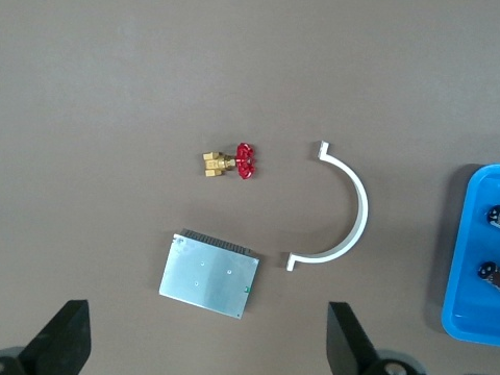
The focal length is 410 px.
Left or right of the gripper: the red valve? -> right
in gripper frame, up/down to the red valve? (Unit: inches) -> 1.6 inches up
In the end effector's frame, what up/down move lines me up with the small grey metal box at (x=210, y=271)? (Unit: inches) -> 4.8 inches down
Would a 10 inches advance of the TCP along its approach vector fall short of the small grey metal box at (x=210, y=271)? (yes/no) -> yes
